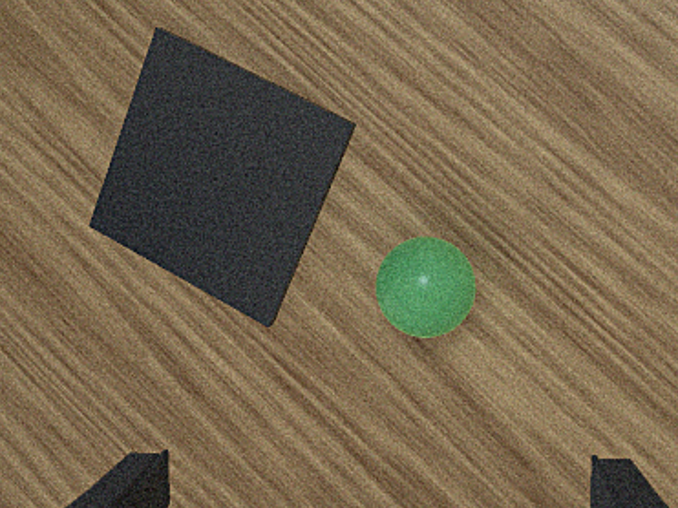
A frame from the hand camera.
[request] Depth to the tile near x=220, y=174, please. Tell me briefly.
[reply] Somewhere near 384 millimeters.
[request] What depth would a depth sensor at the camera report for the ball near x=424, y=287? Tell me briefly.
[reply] Close to 321 millimeters.
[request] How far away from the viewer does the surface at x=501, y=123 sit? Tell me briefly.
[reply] Close to 336 millimeters.
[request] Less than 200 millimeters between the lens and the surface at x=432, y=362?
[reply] no
